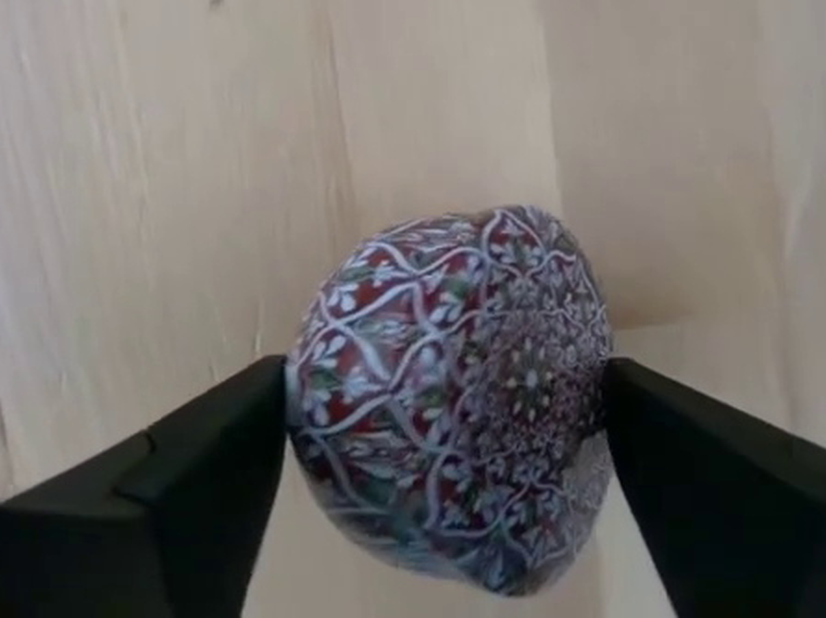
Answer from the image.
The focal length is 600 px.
Tell me if the patterned red-and-white cup is wider than 3 cm.
(A) No (B) Yes
Answer:
B
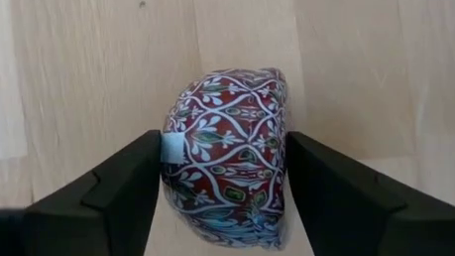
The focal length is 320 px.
Tell me if the red patterned holder is wider than 2 cm.
(A) Yes (B) No
Answer:
A
